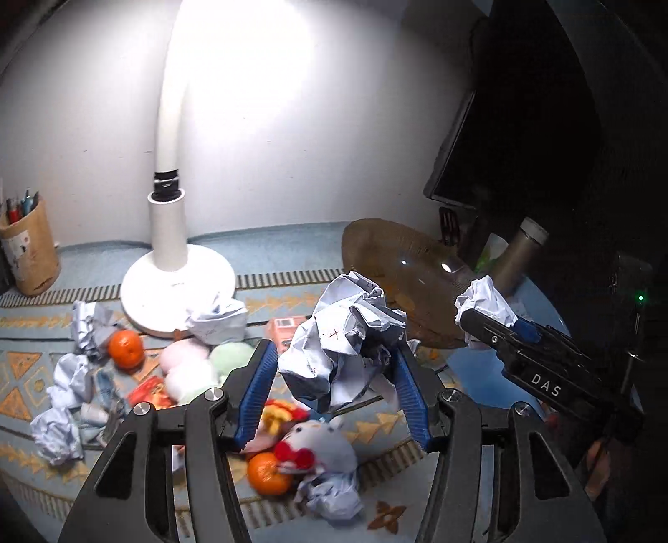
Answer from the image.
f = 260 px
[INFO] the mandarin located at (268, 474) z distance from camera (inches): 5.9
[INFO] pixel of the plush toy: (322, 442)
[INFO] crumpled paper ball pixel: (345, 347)
